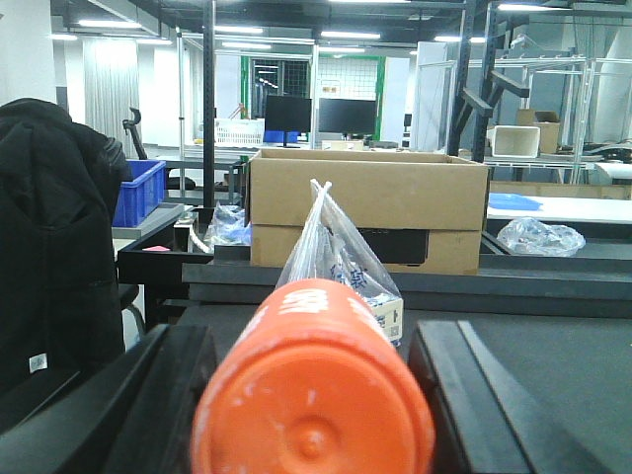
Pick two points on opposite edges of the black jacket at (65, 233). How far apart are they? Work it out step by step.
Physical size ≈ 54.8 cm
Endpoints: (65, 111), (65, 376)
Size in pixels = 376 − 111 = 265 px
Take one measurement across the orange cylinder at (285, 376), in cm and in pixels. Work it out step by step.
Physical size ≈ 3.4 cm
Endpoints: (213, 376), (412, 376)
Size in pixels = 412 − 213 = 199 px
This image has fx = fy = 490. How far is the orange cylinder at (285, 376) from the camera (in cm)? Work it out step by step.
Depth = focal length × physical size / size in pixels = 490 × 3.4 / 199 = 8.4 cm
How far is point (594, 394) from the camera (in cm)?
68.2
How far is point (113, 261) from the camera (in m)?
1.019
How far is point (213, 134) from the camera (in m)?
2.010
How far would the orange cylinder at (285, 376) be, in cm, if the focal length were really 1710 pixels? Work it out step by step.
Depth = focal length × physical size / size in pixels = 1710 × 3.4 / 199 = 29.2 cm
